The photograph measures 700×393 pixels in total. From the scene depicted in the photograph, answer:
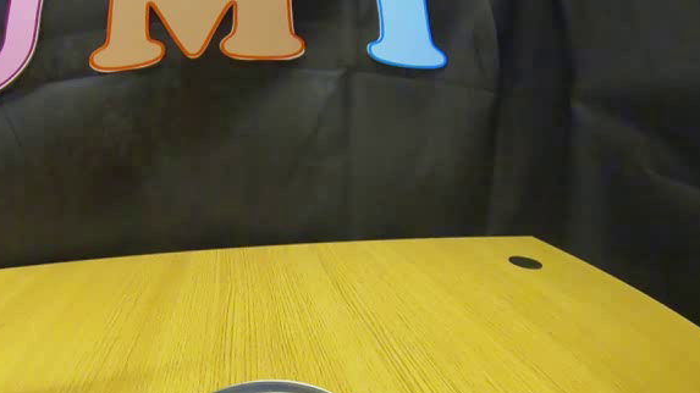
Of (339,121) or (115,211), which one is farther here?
(339,121)

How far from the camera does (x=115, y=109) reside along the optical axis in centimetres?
49.8

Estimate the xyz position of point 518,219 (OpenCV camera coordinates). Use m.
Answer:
(0.340, 0.032, 0.731)

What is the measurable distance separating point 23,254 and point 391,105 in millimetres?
675

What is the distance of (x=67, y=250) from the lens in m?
0.494

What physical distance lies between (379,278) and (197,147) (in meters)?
0.353

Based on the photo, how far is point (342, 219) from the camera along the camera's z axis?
0.688m

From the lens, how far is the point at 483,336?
331mm

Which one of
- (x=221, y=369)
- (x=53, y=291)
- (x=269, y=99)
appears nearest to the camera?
(x=221, y=369)

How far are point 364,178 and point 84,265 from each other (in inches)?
18.64

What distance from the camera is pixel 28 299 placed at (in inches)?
12.81

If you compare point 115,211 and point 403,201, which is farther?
point 403,201

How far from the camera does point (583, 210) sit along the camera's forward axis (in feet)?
2.186

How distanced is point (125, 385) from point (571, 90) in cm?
91.5

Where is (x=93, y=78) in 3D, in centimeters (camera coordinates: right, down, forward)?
(-36.3, -23.4, 47.3)

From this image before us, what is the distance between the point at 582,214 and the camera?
26.29 inches

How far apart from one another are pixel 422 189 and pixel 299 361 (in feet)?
1.593

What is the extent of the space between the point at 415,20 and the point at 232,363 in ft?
2.276

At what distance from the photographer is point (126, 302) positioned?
34.9cm

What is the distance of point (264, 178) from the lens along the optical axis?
61.8 centimetres

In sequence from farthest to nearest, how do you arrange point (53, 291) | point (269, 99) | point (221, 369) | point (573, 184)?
point (573, 184), point (269, 99), point (53, 291), point (221, 369)

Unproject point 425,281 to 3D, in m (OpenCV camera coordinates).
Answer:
(0.097, 0.116, 0.468)

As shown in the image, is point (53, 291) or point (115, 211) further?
point (115, 211)
